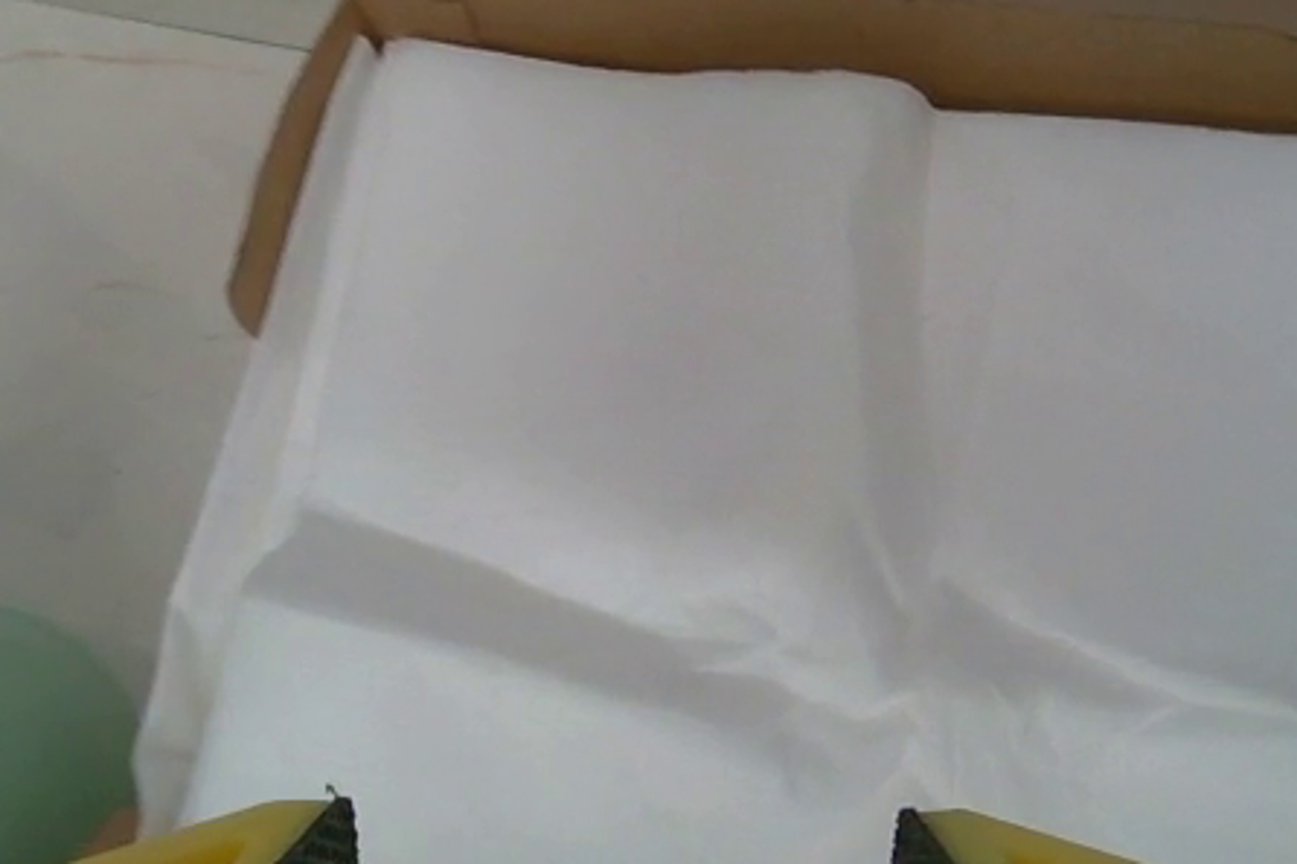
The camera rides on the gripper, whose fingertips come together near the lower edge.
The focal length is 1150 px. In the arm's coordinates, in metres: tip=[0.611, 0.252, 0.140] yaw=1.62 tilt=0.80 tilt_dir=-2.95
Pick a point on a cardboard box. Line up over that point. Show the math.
Cardboard box: pixel (556, 21)
Spot straight below the gripper: (691, 848)
Gap right in the picture ≈ -0.021 m
Gap up in the picture ≈ 0.137 m
Picture right, in the arm's axes = (cos(yaw), sin(yaw)) = (cos(1.62), sin(1.62)) = (-0.049, 0.999)
Picture up, in the arm's axes = (-sin(yaw), cos(yaw)) = (-0.999, -0.049)
Move = gap right × picture right + gap up × picture up = -0.021 × (-0.049, 0.999) + 0.137 × (-0.999, -0.049) = (-0.136, -0.028) m
Target = tip + move = (0.611, 0.252) + (-0.136, -0.028) = (0.475, 0.224) m
Distance to move = √((-0.136)² + (-0.028)²) = 0.139 m
Lined up before moving (within 0.02 m)? 0.139 ≥ 0.02, so no
